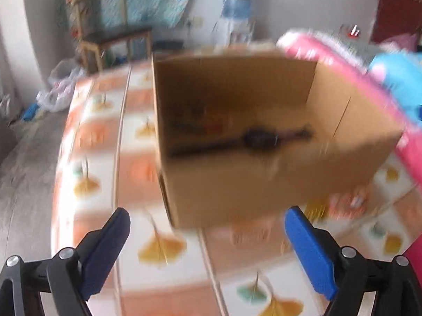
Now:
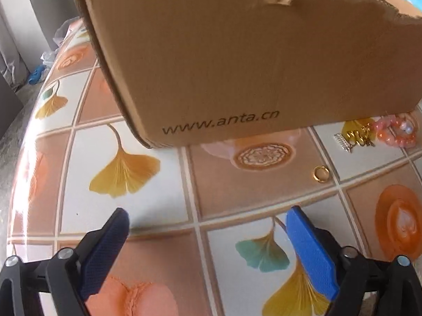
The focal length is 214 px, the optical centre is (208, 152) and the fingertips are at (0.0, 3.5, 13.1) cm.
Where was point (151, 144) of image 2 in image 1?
[179, 227]
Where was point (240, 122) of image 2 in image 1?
[237, 217]
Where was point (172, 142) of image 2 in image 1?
[193, 225]
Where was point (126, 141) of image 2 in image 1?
[159, 225]
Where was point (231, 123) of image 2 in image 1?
[232, 215]
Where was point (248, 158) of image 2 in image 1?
[241, 237]
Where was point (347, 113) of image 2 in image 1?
[310, 197]
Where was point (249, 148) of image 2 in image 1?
[241, 231]
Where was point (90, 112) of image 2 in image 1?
[124, 195]
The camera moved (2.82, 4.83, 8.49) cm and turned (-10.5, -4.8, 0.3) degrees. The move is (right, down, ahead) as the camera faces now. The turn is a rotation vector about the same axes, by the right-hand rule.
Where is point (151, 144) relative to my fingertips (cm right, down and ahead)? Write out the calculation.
Same point in image 1: (179, 227)
Lens distortion: small
Corrected for the turn = (179, 227) rotated by (10.5, 4.8, -0.3) degrees = (198, 185)
Disparity in x = 198 - 151 = 47 px
Pixels from centre = 198 - 208 = -10 px
Depth = (focal length · move right - pixels from centre · move ahead) / disparity = (214 · 2.82 - (-10) · 8.49) / 47 = (603.48 - (-84.9)) / 47 = 688.38 / 47 = 14.6 cm
Right of the camera = (x - centre x) · depth / focal length = (151 - 208) · 14.6 / 214 = -3.9 cm
Down from the camera = (y - centre y) · depth / focal length = (144 - 152) · 14.6 / 214 = -0.5 cm
Offset = (right, down, depth) - fingertips = (-3.9, -0.5, 14.6) - (0.0, 3.5, 13.1) = (-3.9, -4.0, 1.5) cm
Would closing now pinch that exact spot? no
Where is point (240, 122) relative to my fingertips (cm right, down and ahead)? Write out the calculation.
Same point in image 1: (237, 217)
Lens distortion: too large to triangulate
Depth ≈ 13.8 cm
Right of the camera = (x - centre x) · depth / focal length = (240 - 208) · 13.8 / 214 = 2.1 cm
Down from the camera = (y - centre y) · depth / focal length = (122 - 152) · 13.8 / 214 = -1.9 cm
Offset = (right, down, depth) - fingertips = (2.1, -1.9, 13.8) - (0.0, 3.5, 13.1) = (2.1, -5.4, 0.7) cm
Would closing now pinch that exact spot? no
